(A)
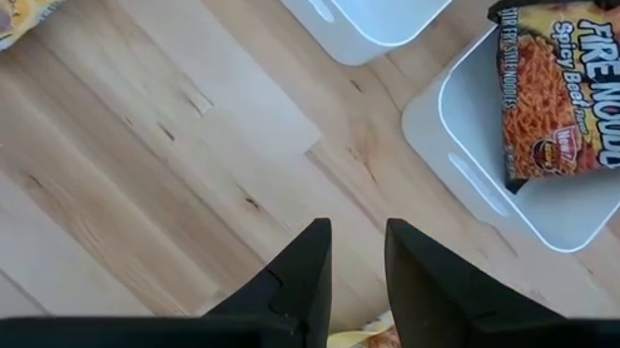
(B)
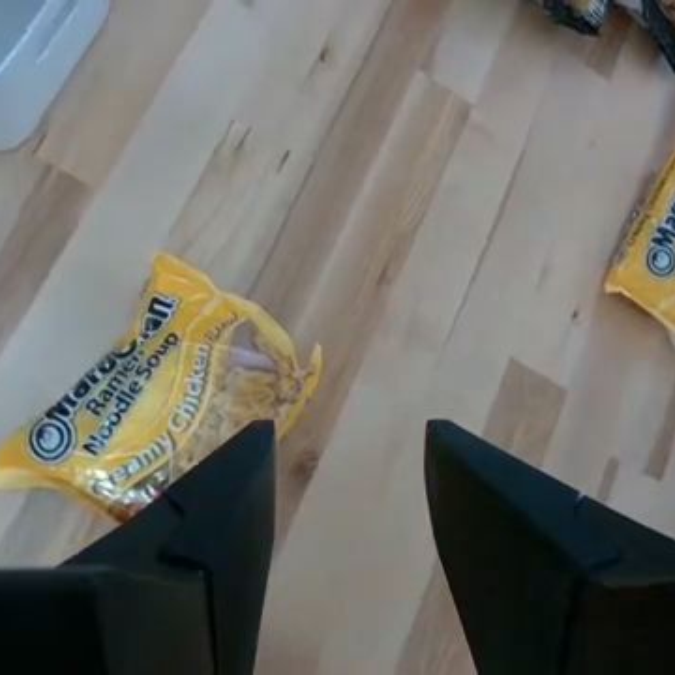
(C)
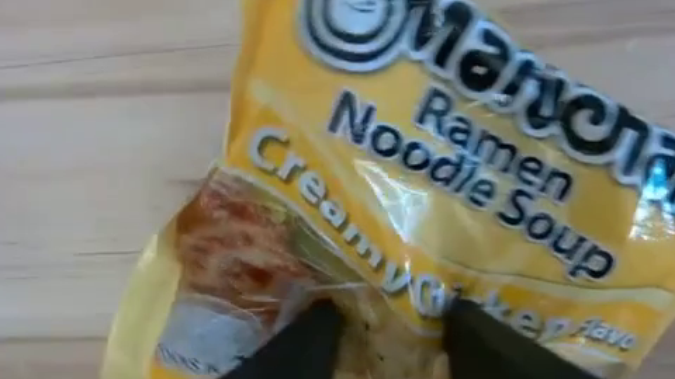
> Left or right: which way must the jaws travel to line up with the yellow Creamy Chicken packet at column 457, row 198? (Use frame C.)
Right, no doubt.
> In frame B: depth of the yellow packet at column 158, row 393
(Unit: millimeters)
The depth is 293 mm.
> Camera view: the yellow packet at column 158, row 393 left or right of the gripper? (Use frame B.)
Looks like left.
